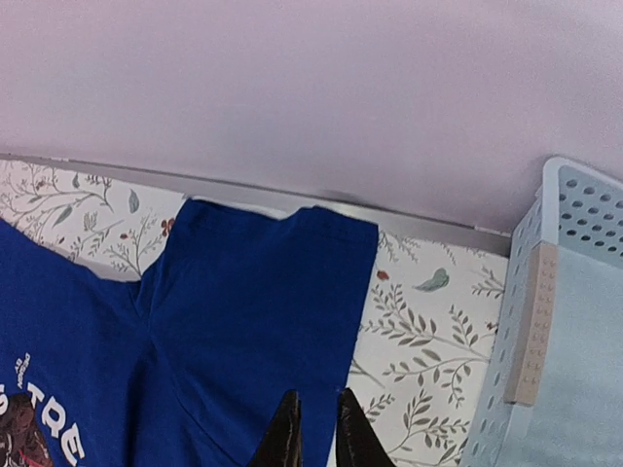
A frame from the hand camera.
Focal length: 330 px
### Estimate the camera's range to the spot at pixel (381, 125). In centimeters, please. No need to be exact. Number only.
19

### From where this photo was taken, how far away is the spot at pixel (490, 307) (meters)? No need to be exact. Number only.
0.21

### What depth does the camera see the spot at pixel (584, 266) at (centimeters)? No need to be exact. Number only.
20

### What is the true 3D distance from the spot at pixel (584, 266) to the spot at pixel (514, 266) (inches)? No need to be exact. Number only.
3

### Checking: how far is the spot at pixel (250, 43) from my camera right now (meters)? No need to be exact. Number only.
0.16

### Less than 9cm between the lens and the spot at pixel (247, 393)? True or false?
false

